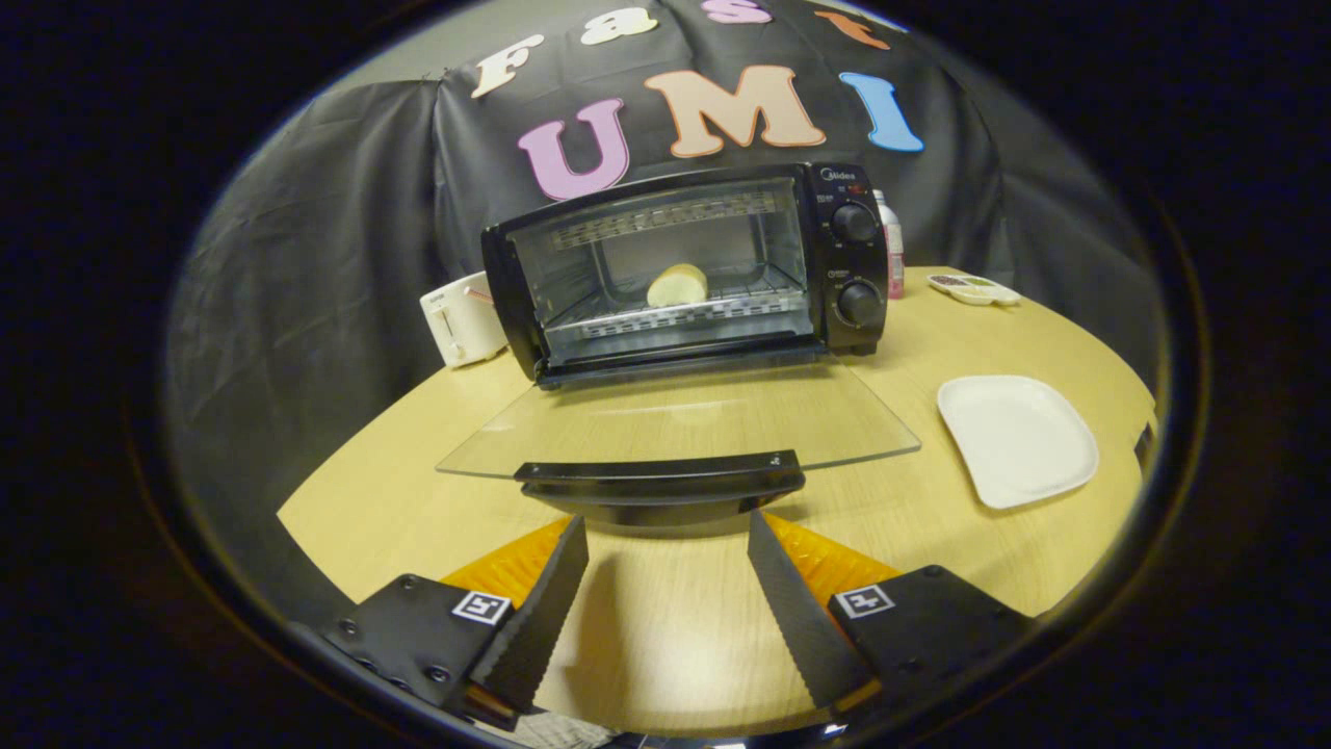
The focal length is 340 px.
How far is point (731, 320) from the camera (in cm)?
30.5
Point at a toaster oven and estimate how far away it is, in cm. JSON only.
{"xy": [713, 263], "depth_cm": 46.4}
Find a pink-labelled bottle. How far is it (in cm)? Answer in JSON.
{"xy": [885, 211], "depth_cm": 35.7}
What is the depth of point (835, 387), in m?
0.256
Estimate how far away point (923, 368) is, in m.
0.256
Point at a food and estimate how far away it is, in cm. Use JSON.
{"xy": [677, 287], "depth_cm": 27.5}
